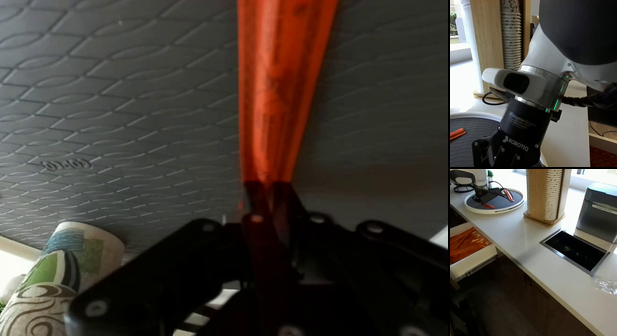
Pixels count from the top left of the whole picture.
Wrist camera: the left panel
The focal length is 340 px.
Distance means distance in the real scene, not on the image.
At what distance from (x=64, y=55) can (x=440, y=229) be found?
196 millimetres

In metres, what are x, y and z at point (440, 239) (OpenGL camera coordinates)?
(0.112, -0.037, -0.185)

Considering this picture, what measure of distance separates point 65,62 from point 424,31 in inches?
5.03

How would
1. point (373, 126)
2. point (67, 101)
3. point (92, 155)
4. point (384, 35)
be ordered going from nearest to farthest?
point (384, 35), point (373, 126), point (67, 101), point (92, 155)

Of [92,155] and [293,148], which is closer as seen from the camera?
[293,148]

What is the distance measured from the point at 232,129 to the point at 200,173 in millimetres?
40

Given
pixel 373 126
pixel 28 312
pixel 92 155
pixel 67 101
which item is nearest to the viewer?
pixel 373 126

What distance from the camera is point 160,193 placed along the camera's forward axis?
0.680 ft

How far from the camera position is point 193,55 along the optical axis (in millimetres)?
124

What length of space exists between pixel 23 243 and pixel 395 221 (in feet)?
1.140

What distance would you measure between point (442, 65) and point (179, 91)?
0.091m

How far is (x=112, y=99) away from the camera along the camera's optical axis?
0.491ft

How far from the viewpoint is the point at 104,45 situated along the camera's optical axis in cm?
12.7

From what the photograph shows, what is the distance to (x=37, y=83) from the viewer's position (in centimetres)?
15.1

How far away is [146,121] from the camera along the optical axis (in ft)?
0.515

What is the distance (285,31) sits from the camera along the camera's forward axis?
0.347 feet

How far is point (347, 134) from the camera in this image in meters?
0.141

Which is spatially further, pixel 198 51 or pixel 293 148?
pixel 293 148

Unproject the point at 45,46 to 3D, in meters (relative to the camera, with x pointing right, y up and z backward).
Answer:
(-0.071, 0.049, -0.133)

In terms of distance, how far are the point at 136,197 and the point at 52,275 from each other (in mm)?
92

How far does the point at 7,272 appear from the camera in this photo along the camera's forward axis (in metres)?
0.424

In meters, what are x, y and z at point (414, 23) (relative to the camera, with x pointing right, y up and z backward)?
(0.054, 0.041, -0.101)

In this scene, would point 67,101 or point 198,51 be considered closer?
point 198,51
